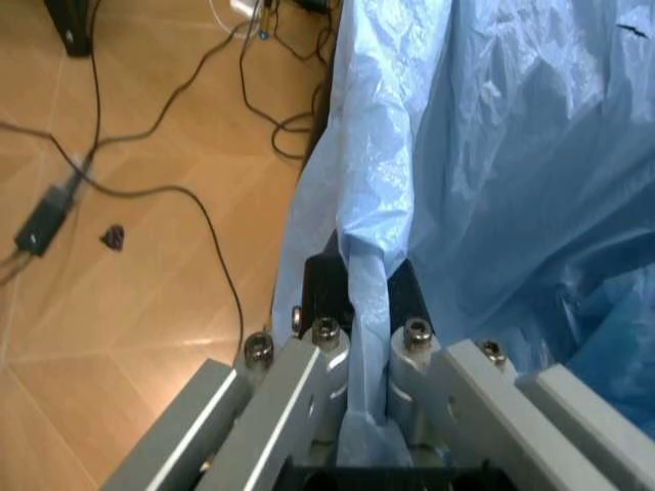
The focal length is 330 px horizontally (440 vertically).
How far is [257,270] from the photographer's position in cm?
86.8

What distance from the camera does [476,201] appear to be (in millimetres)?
200

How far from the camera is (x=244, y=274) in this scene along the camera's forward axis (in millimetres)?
857

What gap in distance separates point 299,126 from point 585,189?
36.16 inches

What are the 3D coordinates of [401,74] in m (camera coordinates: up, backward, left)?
(0.052, -0.131, -0.029)

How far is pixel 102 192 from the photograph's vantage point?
0.848 metres

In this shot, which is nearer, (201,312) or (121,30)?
(201,312)

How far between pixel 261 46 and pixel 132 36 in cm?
39.6

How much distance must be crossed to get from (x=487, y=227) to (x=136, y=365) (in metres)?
0.782

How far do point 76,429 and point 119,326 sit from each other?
171mm

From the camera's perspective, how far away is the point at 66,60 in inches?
37.26

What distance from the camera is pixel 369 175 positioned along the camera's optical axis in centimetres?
11.0

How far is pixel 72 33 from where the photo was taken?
0.895 meters

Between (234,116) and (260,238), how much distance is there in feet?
1.044

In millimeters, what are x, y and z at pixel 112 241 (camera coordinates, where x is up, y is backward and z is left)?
(13, -815, 535)

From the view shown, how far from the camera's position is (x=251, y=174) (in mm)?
952

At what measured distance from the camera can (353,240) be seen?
0.105 metres

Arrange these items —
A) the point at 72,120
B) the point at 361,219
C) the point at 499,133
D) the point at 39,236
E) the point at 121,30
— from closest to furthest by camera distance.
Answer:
the point at 361,219
the point at 499,133
the point at 39,236
the point at 72,120
the point at 121,30

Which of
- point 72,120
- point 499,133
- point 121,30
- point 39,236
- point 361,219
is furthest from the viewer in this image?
point 121,30

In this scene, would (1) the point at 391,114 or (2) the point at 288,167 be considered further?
(2) the point at 288,167

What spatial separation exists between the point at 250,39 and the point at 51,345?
2.841 feet

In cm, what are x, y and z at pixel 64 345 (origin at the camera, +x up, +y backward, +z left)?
(-16.0, -72.7, 58.3)
